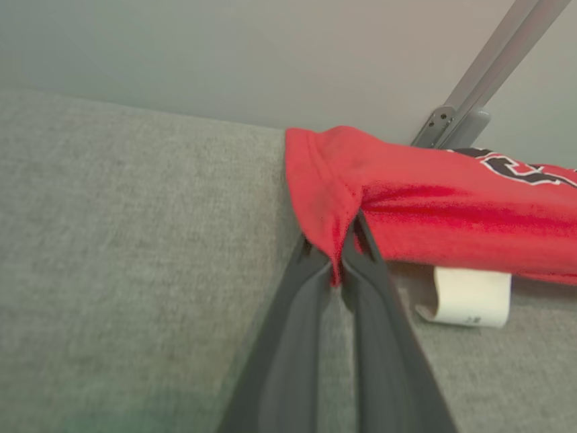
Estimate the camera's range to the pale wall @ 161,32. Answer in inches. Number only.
12.9
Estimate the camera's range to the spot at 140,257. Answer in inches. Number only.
4.5
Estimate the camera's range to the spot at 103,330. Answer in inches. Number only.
3.8
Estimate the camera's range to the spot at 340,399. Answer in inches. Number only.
3.8
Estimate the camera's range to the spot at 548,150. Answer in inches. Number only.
19.2
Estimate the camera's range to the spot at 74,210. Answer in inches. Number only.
4.7
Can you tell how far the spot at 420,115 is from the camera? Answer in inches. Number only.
17.2
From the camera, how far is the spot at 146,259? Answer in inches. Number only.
4.5
